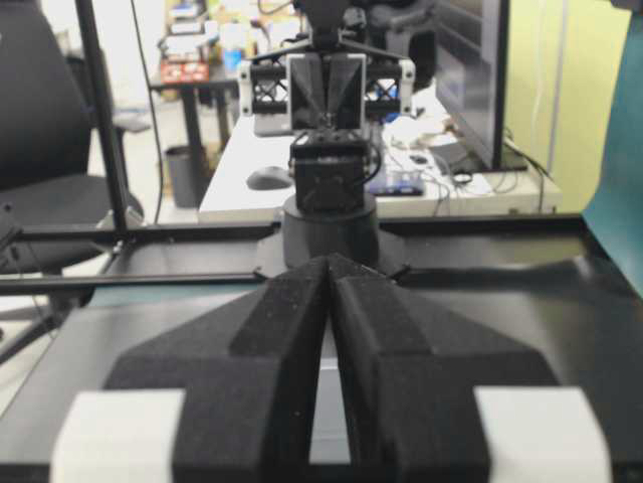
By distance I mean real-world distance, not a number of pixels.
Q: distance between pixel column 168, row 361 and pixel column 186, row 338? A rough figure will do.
1 cm
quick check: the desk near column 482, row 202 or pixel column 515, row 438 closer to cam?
pixel column 515, row 438
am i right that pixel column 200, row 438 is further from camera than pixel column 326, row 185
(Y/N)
N
